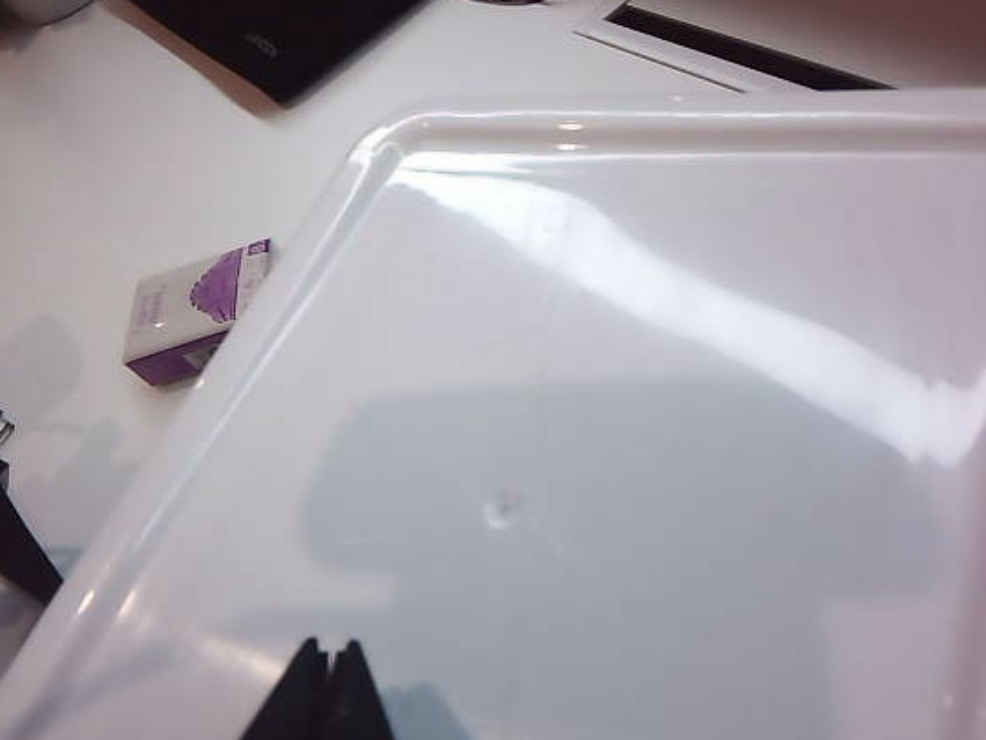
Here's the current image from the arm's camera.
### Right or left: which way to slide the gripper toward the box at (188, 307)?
left

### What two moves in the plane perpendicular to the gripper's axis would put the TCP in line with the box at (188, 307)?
left by 4 in / down by 4 in

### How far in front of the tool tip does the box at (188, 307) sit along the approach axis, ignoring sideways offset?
~11 in

